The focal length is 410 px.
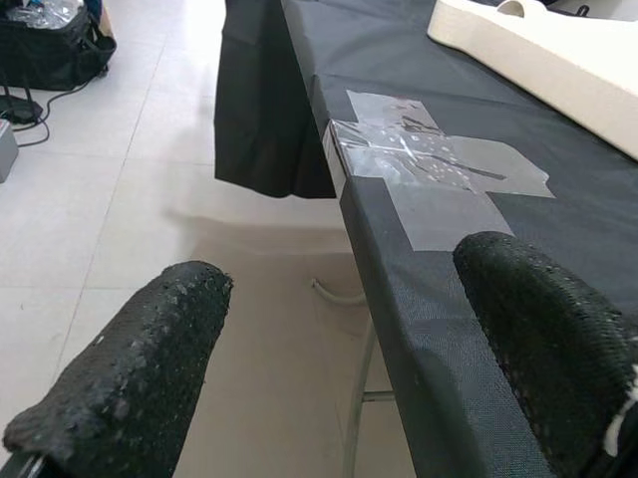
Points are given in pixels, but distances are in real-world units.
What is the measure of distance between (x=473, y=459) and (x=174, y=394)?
9.2cm

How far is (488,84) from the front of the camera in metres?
0.368

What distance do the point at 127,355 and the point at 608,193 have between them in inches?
11.67

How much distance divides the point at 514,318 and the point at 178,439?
67mm

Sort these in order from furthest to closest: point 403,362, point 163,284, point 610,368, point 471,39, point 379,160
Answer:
point 471,39 > point 379,160 > point 403,362 > point 163,284 > point 610,368

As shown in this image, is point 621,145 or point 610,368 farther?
point 621,145

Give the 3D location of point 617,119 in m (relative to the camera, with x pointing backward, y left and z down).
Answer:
(-0.305, -0.220, -0.090)

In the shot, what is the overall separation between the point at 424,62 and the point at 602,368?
1.233 ft

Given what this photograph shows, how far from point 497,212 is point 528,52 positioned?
0.210 m

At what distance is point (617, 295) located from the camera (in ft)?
0.613

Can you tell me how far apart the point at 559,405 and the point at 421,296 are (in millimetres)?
99

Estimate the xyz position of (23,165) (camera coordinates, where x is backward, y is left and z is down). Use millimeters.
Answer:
(-1104, 830, -201)

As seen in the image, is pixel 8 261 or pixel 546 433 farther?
pixel 8 261

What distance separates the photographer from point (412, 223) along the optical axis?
0.200 metres

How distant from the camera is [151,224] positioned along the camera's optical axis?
104.8cm

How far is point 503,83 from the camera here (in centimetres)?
37.8

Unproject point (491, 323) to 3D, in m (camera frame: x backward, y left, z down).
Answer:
(-0.086, -0.035, 0.018)

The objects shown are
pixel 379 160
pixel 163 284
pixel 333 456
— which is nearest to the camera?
pixel 163 284

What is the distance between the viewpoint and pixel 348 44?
380 mm

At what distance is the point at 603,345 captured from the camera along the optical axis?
0.060 m

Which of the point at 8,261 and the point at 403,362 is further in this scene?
the point at 8,261

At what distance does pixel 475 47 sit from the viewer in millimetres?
387

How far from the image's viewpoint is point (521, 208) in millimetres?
225
